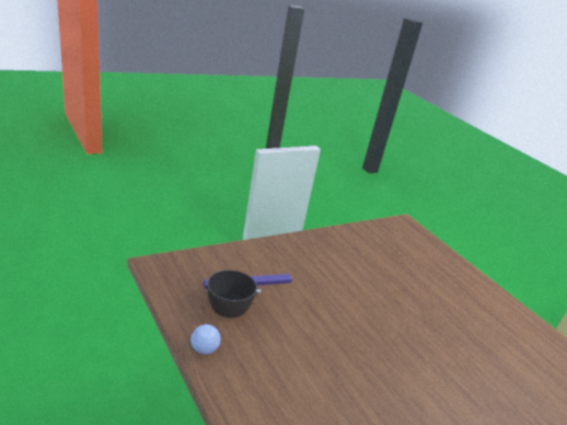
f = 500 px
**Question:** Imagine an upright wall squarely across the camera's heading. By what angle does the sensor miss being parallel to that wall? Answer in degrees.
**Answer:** 29 deg

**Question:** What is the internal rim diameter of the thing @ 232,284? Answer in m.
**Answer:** 0.103 meters

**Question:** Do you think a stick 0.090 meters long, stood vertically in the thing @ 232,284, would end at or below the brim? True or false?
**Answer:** False

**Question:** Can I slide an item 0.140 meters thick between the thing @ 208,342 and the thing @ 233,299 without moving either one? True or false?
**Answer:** False

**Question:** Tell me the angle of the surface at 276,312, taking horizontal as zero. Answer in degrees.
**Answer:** 0 deg

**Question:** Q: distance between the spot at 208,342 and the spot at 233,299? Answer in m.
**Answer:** 0.193 meters

